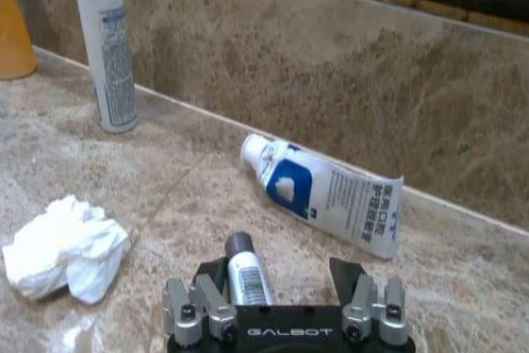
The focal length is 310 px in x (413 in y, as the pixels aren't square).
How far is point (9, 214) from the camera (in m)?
0.24
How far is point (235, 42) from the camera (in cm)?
31.5
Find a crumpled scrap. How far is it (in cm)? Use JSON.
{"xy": [64, 249], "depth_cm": 19.6}
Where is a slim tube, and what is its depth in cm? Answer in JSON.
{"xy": [245, 273], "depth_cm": 19.1}
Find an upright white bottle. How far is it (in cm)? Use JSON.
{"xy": [108, 42], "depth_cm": 28.1}
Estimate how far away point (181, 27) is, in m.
0.33
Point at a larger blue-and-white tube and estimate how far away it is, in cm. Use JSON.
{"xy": [322, 193], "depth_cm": 23.9}
